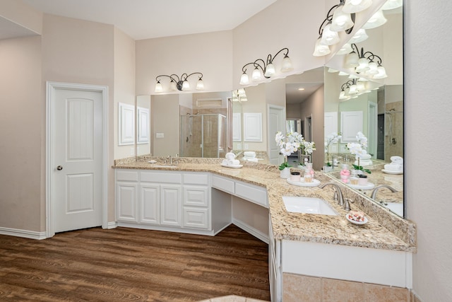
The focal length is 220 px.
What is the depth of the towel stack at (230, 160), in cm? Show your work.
Edges: (221, 164), (241, 164)
Actual size ≈ 27.8 cm
Size in the image = 241 − 221 = 20 px
Distance = focal length × actual size ÷ size in the image = 220 × 27.8 ÷ 20 = 305.8 cm
